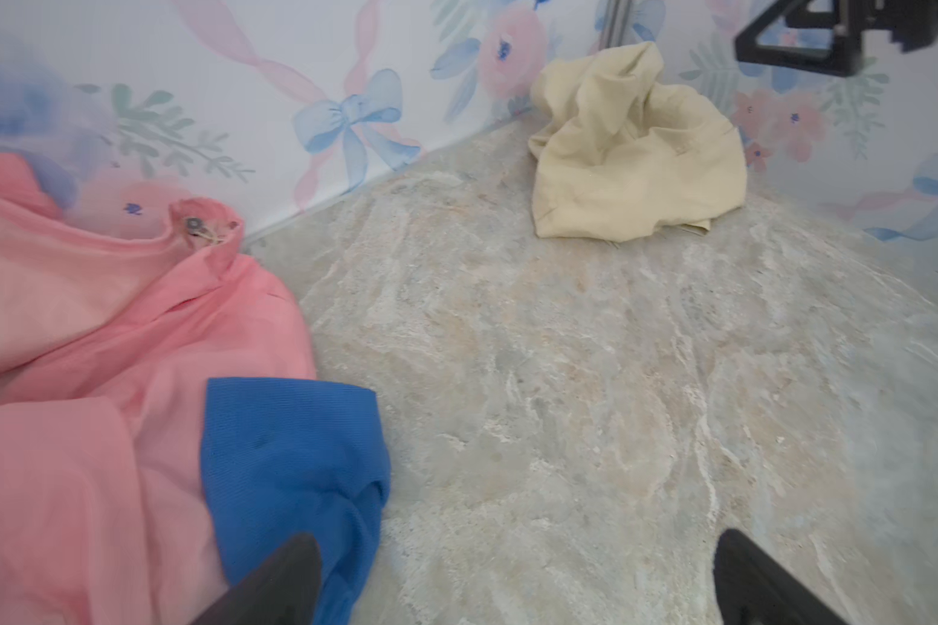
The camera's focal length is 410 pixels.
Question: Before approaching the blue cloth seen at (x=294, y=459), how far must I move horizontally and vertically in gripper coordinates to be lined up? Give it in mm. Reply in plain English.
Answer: It's 148 mm left and 116 mm down in the gripper's frame.

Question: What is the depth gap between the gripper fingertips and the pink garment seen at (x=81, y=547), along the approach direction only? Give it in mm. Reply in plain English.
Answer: Close to 71 mm.

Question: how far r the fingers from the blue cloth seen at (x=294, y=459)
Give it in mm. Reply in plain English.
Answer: About 237 mm.

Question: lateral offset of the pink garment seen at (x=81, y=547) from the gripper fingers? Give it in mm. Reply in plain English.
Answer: Maybe 212 mm left.

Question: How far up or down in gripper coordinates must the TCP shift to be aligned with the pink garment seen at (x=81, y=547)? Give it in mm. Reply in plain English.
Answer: Move 96 mm down.

